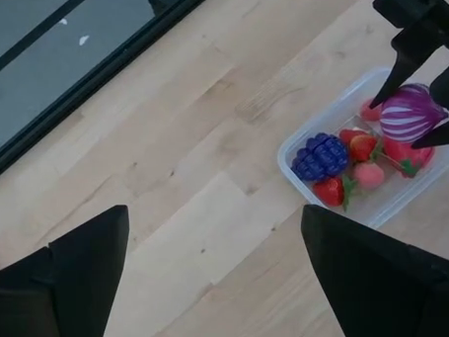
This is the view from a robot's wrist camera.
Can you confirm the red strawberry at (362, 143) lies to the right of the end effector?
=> Yes
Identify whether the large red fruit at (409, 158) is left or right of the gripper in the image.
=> right
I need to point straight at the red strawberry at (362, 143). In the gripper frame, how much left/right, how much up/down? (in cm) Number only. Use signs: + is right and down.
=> (17.2, 3.7)
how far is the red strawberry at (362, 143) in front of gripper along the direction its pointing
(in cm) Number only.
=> 22.8
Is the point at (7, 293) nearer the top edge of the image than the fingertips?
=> No
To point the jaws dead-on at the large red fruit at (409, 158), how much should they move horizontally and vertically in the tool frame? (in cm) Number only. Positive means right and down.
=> (21.4, 4.8)
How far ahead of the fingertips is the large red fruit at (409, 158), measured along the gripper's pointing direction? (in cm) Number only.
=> 21.1
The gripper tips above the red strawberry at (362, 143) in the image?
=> No
